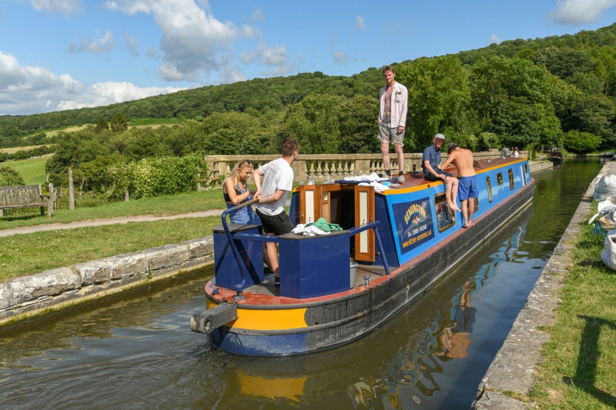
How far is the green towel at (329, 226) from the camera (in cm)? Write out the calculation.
Edge pixels: (318, 219), (342, 229)
True span ≈ 30.6 cm
Span in pixels = √((342 - 318)² + (229 - 219)²) = 26 px
Focal length ≈ 460 px
Depth = focal length · true span / span in pixels = 460 · 30.6 / 26 = 541.4 cm
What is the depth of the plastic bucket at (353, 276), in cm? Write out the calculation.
Edge pixels: (354, 261), (352, 288)
True span ≈ 33.1 cm
Span in pixels = √((354 - 352)² + (288 - 261)²) = 27 px
Depth = focal length · true span / span in pixels = 460 · 33.1 / 27 = 563.9 cm
